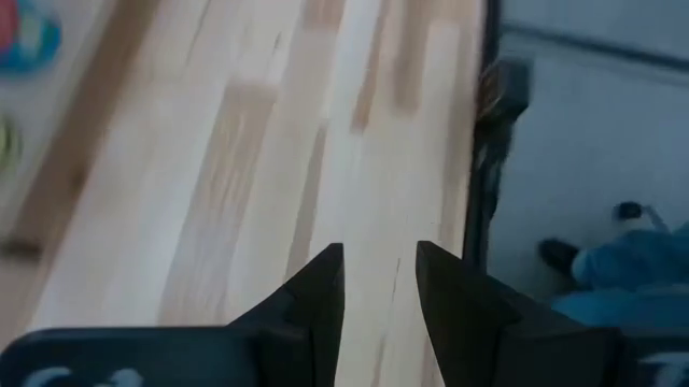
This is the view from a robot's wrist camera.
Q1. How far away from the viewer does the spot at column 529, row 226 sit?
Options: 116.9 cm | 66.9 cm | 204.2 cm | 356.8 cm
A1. 116.9 cm

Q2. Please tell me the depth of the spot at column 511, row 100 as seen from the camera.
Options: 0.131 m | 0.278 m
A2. 0.278 m

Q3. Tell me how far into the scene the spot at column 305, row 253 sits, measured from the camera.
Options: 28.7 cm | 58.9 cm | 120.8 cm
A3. 28.7 cm

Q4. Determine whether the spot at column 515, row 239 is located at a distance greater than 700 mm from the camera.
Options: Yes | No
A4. Yes

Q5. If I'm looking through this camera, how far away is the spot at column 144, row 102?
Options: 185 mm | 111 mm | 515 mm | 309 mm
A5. 309 mm

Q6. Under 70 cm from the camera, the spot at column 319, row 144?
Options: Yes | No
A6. Yes

